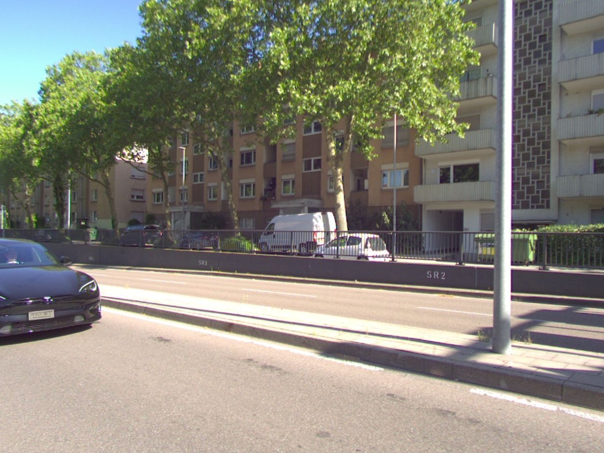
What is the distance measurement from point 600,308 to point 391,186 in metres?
21.0

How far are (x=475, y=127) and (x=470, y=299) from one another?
16929 millimetres

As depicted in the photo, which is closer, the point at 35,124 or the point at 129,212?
the point at 35,124

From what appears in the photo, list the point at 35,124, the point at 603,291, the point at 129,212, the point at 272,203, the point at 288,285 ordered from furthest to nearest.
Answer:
the point at 129,212
the point at 35,124
the point at 272,203
the point at 288,285
the point at 603,291

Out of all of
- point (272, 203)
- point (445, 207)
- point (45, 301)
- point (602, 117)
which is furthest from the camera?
point (272, 203)

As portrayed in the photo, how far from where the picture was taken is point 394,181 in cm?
3153

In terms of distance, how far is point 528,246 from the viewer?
21.1m

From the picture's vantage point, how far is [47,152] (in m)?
39.8

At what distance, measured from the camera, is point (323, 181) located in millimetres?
35109

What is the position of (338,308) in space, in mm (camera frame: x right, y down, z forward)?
(809, 1732, 10306)

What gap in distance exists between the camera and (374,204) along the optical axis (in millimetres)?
31873

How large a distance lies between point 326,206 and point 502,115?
29814mm

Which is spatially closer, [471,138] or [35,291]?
[35,291]

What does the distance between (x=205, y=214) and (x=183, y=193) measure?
9.34ft

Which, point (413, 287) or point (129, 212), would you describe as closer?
point (413, 287)

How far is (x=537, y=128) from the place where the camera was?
26.1 m

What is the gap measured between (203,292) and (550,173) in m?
19.5

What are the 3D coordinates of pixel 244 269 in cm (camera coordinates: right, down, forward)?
(-247, 180, 2062)

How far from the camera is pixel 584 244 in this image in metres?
20.4

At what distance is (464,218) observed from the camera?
3368 centimetres

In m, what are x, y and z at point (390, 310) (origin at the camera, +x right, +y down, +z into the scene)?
(1.90, 1.75, 10.14)

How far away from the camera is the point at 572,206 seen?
78.1ft

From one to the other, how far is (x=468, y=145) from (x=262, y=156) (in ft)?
61.1
